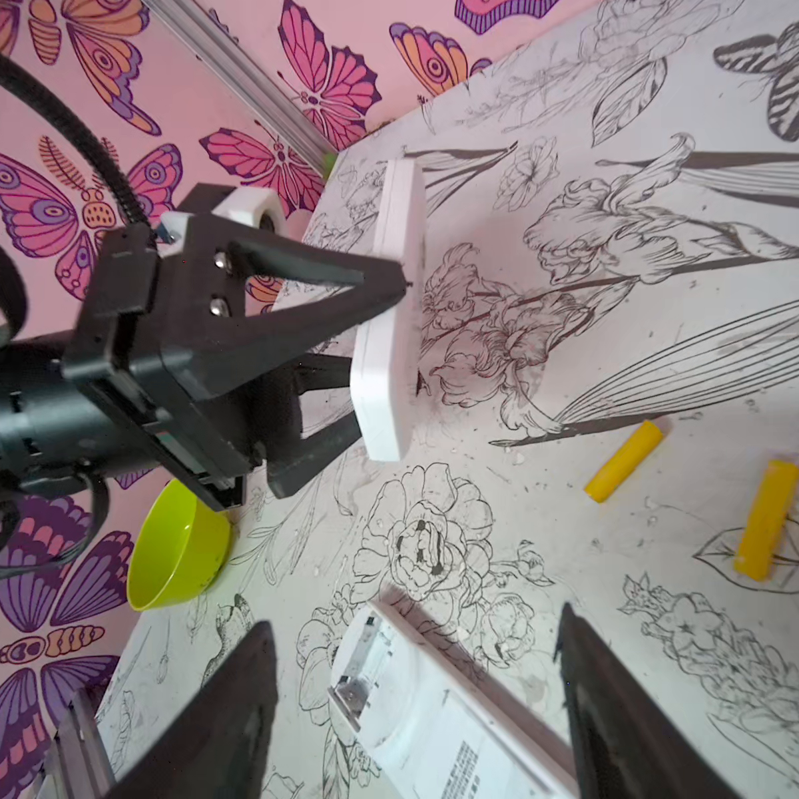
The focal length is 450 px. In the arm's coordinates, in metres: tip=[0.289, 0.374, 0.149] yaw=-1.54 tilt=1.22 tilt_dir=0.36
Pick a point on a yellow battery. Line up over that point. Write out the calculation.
Yellow battery: at (776, 492)
Spot straight below the gripper: (641, 685)
Offset right in the image ~ 0.068 m
Offset up in the image ~ 0.054 m
Image right, in the arm's axes = (cos(yaw), sin(yaw)) = (cos(-1.54), sin(-1.54)) = (0.031, -1.000)
Image up, in the arm's axes = (-sin(yaw), cos(yaw)) = (1.000, 0.031)
Move = offset right * image right + offset up * image up = 0.068 * (0.031, -1.000) + 0.054 * (1.000, 0.031) = (0.056, -0.066) m
Target = tip + move = (0.289, 0.374) + (0.056, -0.066) = (0.345, 0.308) m
Distance to move = sqrt(0.056**2 + (-0.066)**2) = 0.087 m
Already lined up (within 0.02 m)? 0.087 >= 0.02, so no
